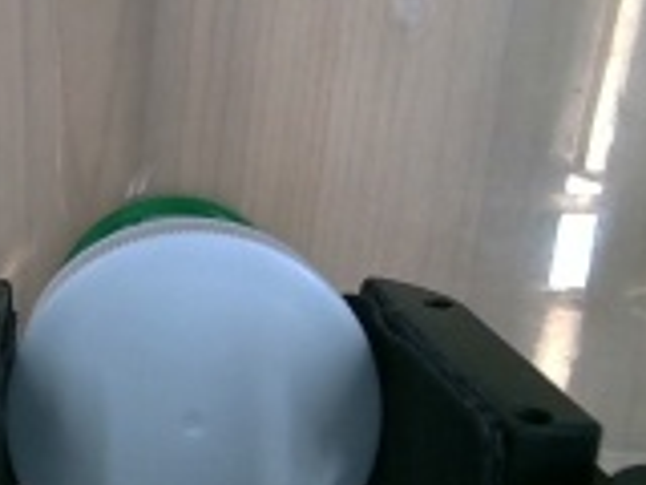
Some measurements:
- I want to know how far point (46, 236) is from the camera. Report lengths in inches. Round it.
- roughly 6 inches
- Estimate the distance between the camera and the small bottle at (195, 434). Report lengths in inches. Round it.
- roughly 3 inches
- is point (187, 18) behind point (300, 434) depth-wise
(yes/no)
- yes
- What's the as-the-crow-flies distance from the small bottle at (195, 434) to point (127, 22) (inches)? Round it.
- roughly 3 inches
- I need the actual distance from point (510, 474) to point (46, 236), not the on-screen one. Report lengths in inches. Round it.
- roughly 4 inches
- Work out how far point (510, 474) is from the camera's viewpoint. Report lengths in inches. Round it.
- roughly 3 inches
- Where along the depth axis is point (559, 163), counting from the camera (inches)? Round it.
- roughly 6 inches
